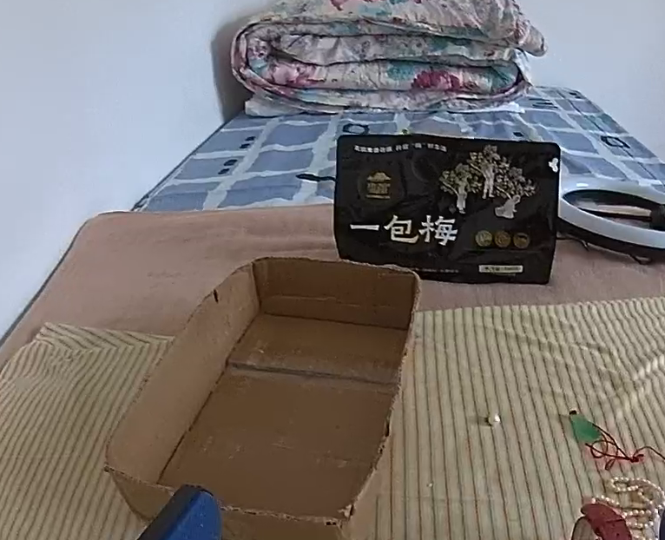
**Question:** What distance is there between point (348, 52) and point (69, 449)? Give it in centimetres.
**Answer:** ~108.3 cm

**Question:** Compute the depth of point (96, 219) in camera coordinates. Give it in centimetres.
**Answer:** Somewhere near 74.6 cm.

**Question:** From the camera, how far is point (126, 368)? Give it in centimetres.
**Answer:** Estimated at 47.1 cm.

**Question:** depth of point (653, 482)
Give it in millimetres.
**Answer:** Approximately 310 mm.

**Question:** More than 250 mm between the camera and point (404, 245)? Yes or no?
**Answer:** yes

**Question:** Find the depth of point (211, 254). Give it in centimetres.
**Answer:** Close to 65.0 cm.

